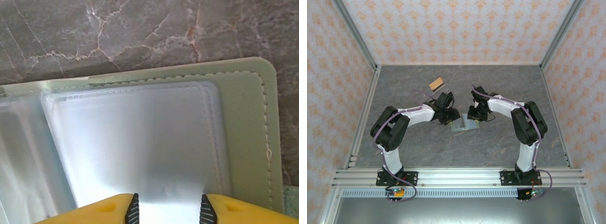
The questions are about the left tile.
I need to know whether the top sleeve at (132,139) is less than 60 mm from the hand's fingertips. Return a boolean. True
